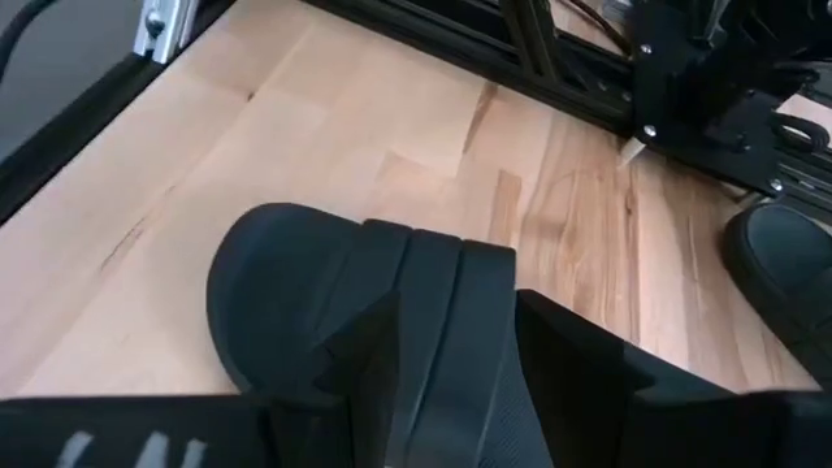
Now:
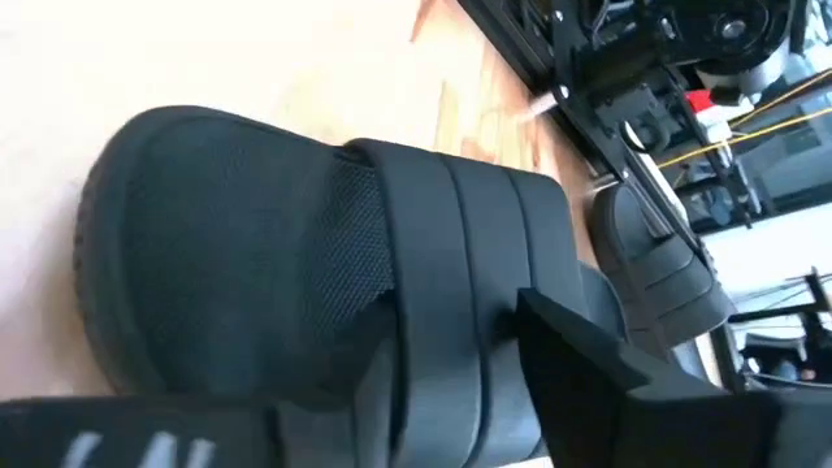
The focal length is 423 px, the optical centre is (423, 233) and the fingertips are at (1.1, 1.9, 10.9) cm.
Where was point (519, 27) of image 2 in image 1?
[581, 91]
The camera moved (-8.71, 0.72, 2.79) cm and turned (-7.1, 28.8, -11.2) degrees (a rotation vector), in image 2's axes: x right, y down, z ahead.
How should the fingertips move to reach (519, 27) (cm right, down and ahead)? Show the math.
Match in image 1: (581, 91)
Lens distortion: small
With the camera's turn undone = (581, 91) rotated by (7.1, -28.8, 11.2) degrees = (393, 54)
Shift in x = 393 - 519 = -126 px
Pixels from centre = 393 - 423 = -30 px
Depth = (focal length * move right - pixels from centre * move ahead) / shift = (423 * (-8.71) - (-30) * 2.79) / (-126) = (-3684.33 - (-83.7)) / (-126) = -3600.63 / (-126) = 28.6 cm
Right of the camera = (x - centre x) * depth / focal length = (519 - 423) * 28.6 / 423 = 6.5 cm
Down from the camera = (y - centre y) * depth / focal length = (27 - 233) * 28.6 / 423 = -13.9 cm
From the fingertips = (right, down, depth) - fingertips = (6.5, -13.9, 28.6) - (1.1, 1.9, 10.9) = (5.4, -15.8, 17.7) cm
If I closed now, would that point be between the fingertips? no
